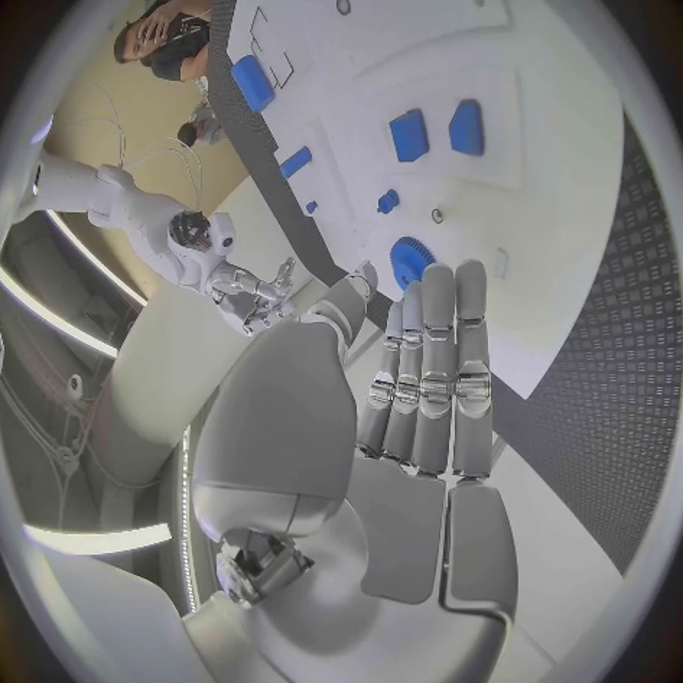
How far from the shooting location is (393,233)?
188mm

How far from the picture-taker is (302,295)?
5.246ft

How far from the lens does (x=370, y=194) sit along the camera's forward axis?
17.6 centimetres

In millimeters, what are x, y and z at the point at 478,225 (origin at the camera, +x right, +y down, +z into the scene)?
(94, -64, 106)

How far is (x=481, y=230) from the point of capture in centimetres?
10.6

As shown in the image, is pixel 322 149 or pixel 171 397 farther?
pixel 171 397

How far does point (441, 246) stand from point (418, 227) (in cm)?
2.5

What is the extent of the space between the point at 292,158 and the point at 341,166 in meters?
0.06

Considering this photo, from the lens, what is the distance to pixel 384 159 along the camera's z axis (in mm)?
131

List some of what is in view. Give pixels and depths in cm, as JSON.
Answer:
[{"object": "gear", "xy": [412, 263], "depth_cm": 16.9}]

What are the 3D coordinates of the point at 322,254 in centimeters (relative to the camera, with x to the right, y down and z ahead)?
(-4.5, -16.8, 45.3)

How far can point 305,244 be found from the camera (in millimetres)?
519

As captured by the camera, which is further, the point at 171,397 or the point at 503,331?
the point at 171,397

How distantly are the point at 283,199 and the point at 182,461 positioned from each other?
1.79 m

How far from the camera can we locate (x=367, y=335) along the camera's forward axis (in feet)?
4.07

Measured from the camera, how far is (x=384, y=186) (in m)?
0.15

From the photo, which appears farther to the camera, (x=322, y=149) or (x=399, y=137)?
(x=322, y=149)

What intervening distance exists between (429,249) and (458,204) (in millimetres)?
52
